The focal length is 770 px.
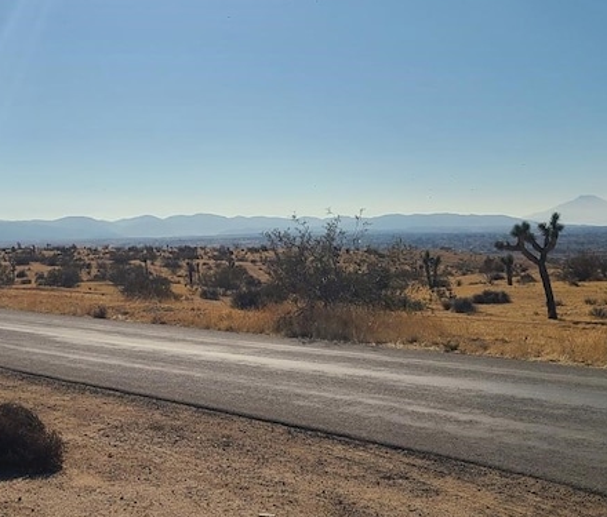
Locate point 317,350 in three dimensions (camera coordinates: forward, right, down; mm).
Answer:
(17415, 320, 2071)

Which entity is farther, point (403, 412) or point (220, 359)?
point (220, 359)

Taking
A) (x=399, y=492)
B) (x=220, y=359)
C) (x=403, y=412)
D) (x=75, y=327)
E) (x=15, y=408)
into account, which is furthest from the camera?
(x=75, y=327)

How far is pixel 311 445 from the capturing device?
896 cm

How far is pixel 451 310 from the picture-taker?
35.4 metres

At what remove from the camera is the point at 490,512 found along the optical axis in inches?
263

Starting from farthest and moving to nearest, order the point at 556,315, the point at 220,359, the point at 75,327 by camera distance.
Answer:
1. the point at 556,315
2. the point at 75,327
3. the point at 220,359

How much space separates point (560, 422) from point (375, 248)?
1897 centimetres

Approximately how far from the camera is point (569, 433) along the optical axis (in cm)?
929

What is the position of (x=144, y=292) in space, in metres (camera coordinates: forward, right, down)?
(39.97, -8.30, 1.80)

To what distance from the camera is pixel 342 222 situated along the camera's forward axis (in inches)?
1044

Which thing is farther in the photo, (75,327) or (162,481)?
(75,327)

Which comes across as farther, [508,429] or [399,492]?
[508,429]

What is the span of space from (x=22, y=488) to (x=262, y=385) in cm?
591

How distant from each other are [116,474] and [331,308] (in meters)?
15.8

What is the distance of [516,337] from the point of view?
2128 cm

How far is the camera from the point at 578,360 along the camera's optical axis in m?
15.4

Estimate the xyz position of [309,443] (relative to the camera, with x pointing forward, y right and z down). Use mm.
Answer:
(9093, 69, 2151)

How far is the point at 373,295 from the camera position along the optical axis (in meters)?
24.7

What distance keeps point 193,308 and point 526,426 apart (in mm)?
23848

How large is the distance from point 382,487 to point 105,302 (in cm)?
2983

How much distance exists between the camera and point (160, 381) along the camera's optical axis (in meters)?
13.4

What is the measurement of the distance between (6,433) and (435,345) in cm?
1193
